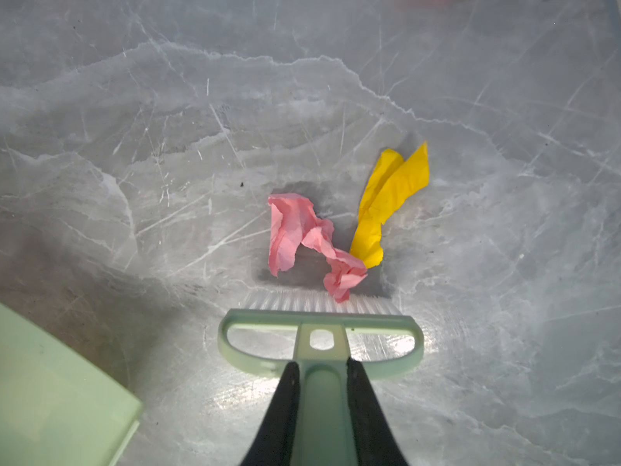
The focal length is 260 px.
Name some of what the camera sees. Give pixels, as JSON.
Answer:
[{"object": "brush", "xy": [266, 319]}]

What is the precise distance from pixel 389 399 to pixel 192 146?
23.5 centimetres

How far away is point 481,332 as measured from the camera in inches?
7.37

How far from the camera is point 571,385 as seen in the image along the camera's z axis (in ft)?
0.597

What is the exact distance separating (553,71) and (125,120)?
31.3 centimetres

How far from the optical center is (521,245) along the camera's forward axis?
179mm

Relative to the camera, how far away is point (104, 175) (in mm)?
214

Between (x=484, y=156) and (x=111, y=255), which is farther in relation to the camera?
(x=111, y=255)

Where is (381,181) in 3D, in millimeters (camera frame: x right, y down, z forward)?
(52, -35, 187)

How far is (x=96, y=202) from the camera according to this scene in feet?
0.712

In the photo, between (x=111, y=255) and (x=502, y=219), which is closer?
(x=502, y=219)

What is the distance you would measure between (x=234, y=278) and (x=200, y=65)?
153mm

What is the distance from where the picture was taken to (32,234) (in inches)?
8.90

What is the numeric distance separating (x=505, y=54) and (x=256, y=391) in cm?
29.5

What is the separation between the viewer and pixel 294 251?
19.4 cm

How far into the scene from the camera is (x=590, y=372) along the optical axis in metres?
0.180

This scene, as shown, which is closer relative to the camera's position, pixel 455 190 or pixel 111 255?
pixel 455 190

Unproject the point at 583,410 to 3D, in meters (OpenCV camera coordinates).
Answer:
(0.197, 0.119, 0.182)
